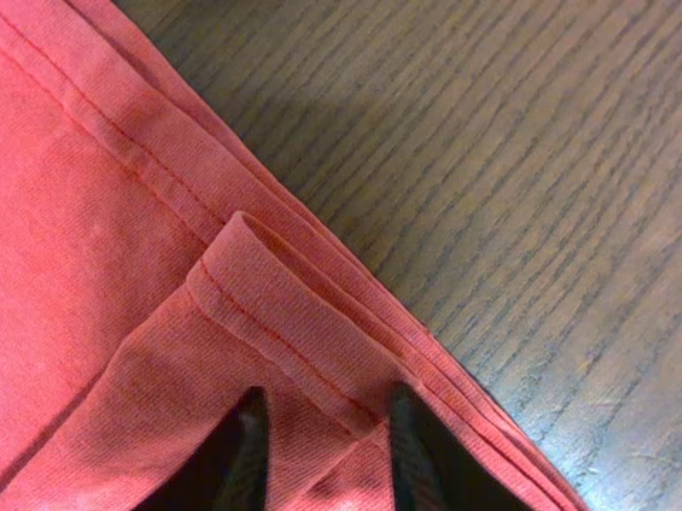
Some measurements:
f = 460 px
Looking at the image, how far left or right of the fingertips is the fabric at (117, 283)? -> Around 5.0 cm to the left.
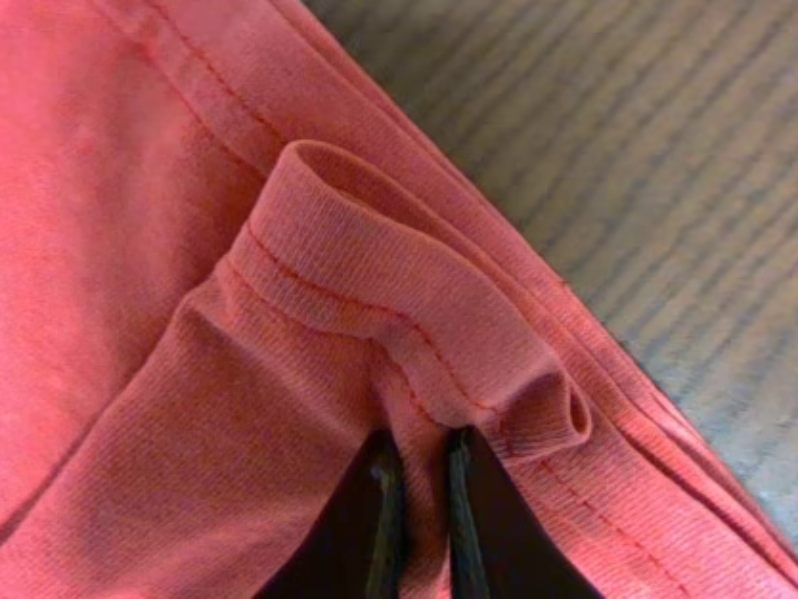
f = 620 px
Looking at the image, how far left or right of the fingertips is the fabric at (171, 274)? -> Around 4.0 cm to the left.
